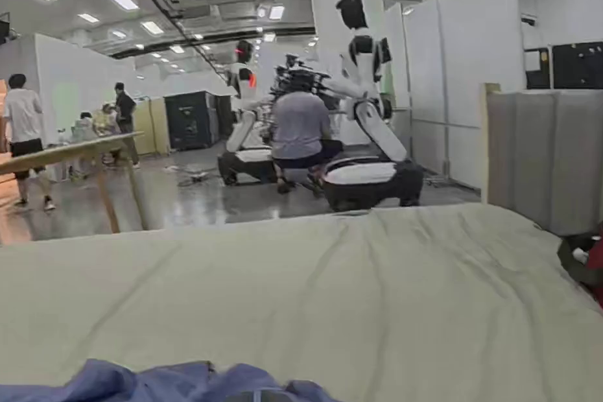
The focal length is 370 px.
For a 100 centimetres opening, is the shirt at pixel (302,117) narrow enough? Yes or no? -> Yes
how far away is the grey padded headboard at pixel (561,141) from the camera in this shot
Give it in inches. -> 24.7 inches
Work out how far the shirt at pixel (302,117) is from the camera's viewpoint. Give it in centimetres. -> 294.1 centimetres
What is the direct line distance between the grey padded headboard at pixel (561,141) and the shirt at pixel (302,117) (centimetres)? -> 247.0 centimetres
